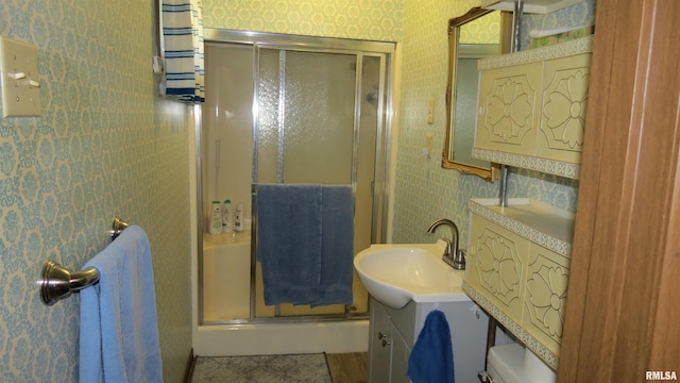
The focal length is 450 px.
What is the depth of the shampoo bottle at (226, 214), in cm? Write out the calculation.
Endpoints: (227, 199), (227, 232)
Actual size ~ 25.8 cm
Apparent size = 232 - 199 = 33 px
Depth = focal length * actual size / apparent size = 450 * 25.8 / 33 = 351.8 cm
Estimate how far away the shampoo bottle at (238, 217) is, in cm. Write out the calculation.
Endpoints: (238, 203), (238, 232)
Actual size ~ 22.0 cm
Apparent size = 232 - 203 = 29 px
Depth = focal length * actual size / apparent size = 450 * 22.0 / 29 = 341.4 cm
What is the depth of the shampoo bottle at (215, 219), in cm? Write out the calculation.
Endpoints: (215, 200), (215, 234)
Actual size ~ 25.7 cm
Apparent size = 234 - 200 = 34 px
Depth = focal length * actual size / apparent size = 450 * 25.7 / 34 = 340.1 cm
